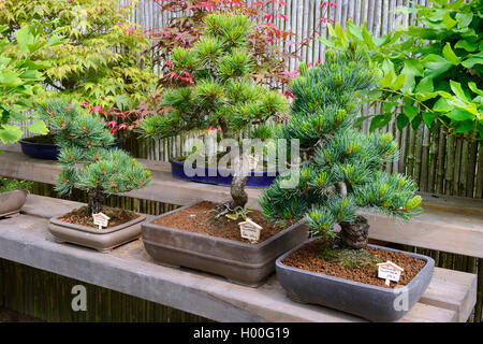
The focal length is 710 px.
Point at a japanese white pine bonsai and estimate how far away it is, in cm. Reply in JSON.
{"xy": [339, 157], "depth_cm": 170.9}
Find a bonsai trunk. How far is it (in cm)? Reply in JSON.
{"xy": [238, 185], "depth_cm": 202.4}
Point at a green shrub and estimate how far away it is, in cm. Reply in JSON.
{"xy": [90, 155], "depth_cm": 217.7}
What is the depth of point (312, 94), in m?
1.742
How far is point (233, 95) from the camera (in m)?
1.980
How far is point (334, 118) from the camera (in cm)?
169.9
